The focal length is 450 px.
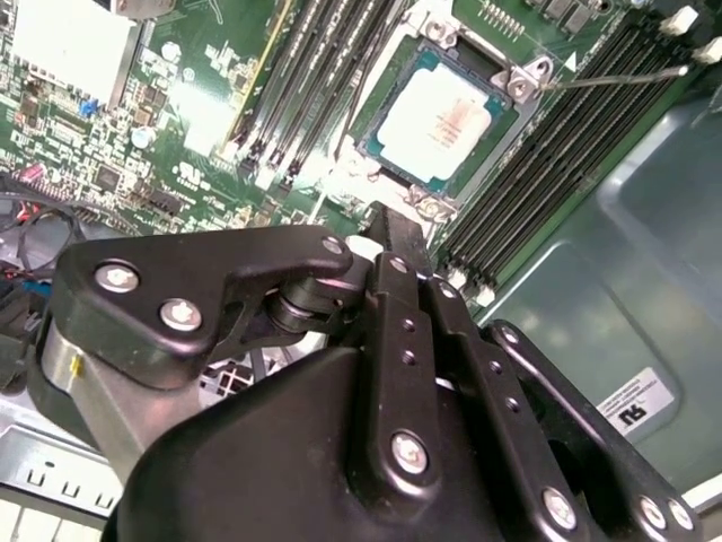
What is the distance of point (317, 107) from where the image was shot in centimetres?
21.4

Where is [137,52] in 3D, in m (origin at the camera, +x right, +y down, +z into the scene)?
(-0.104, -0.100, 0.206)

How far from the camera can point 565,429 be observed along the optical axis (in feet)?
0.34

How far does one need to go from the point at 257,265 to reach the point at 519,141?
0.563ft

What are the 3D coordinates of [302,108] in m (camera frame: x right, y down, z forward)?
(-0.027, -0.076, 0.214)

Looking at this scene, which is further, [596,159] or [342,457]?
[596,159]

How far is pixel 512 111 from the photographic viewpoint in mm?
213

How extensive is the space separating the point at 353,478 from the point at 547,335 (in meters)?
0.18

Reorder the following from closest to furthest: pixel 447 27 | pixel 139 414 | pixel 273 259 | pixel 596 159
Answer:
pixel 139 414
pixel 273 259
pixel 447 27
pixel 596 159

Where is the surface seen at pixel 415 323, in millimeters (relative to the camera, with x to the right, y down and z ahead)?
(13, 13, 100)

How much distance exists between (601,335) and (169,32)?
23.3 centimetres

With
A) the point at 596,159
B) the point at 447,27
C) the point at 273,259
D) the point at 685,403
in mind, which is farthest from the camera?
the point at 596,159

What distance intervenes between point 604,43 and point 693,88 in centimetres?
4.9

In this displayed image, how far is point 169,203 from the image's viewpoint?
0.25 metres

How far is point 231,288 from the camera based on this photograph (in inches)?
3.58

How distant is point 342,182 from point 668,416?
16.9 cm

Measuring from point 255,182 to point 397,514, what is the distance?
0.603ft

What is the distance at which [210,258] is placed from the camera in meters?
0.09

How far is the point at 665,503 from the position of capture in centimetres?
8.7

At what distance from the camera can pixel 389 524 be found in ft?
0.20

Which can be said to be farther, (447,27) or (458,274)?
(458,274)

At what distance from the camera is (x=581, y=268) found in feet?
0.71

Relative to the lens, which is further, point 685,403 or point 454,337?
point 685,403
